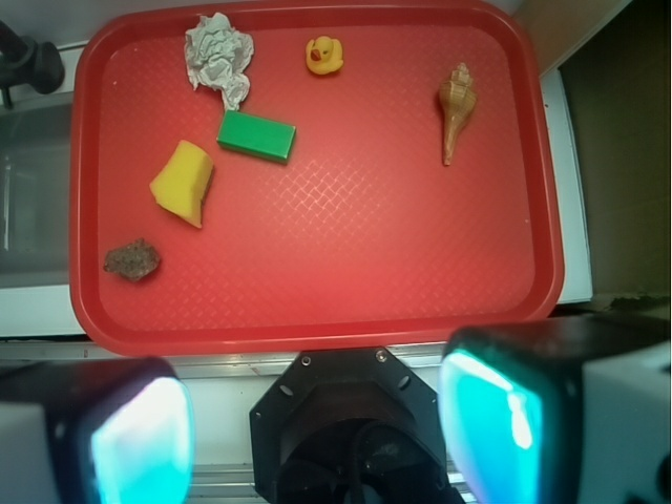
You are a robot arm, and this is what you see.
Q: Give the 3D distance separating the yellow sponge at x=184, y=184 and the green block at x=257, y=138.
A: approx. 2.8 in
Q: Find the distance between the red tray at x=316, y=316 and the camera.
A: approx. 11.4 in
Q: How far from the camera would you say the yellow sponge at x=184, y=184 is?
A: approx. 10.7 in
